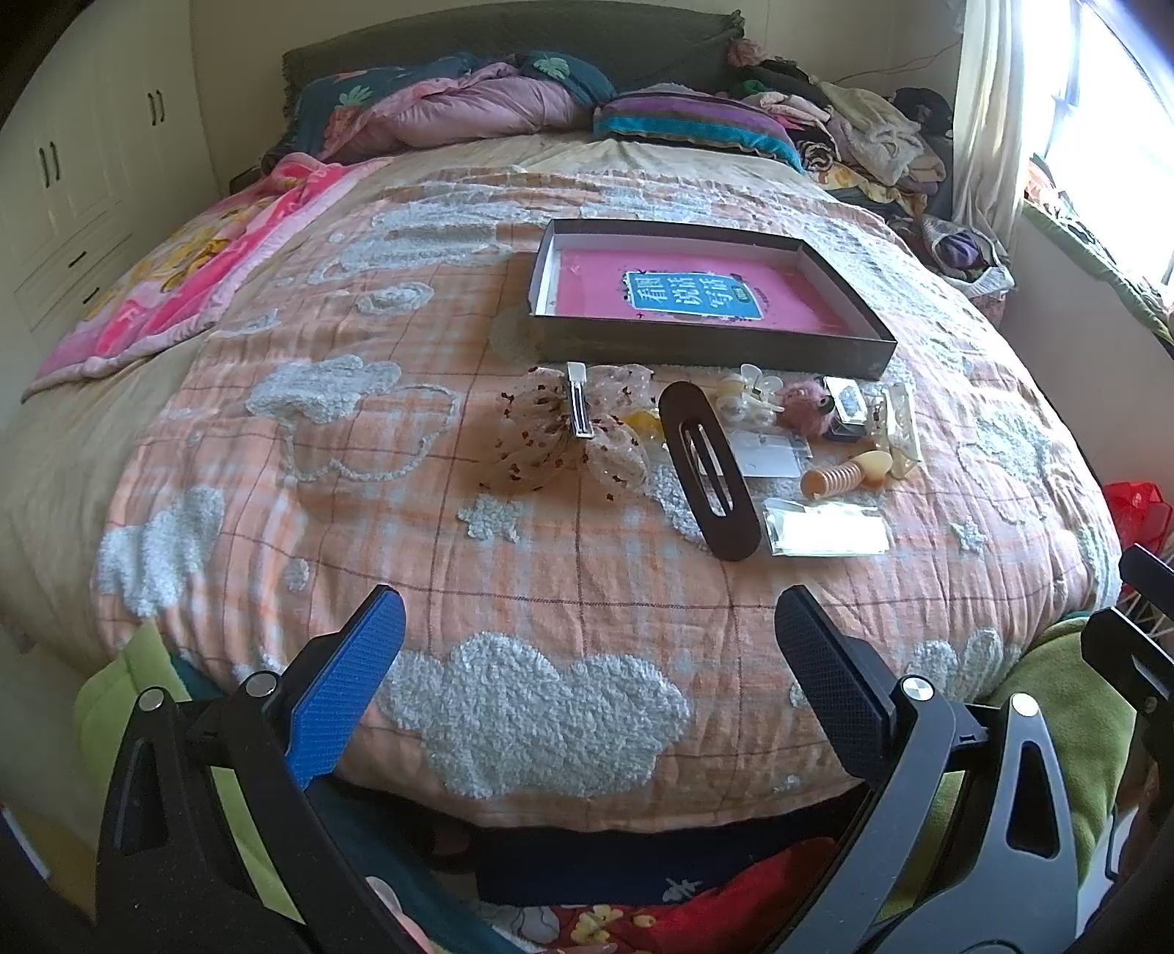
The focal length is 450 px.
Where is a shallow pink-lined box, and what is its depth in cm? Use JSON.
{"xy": [617, 293], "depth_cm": 39.6}
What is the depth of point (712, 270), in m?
0.440
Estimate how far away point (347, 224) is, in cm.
56.8
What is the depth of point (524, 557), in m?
0.230
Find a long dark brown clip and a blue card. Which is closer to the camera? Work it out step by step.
Long dark brown clip: pixel (695, 432), depth: about 25.5 cm
Blue card: pixel (679, 293), depth: about 39.3 cm
Depths: 25.5 < 39.3
Answer: long dark brown clip
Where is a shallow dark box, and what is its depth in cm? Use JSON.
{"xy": [862, 346], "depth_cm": 30.5}
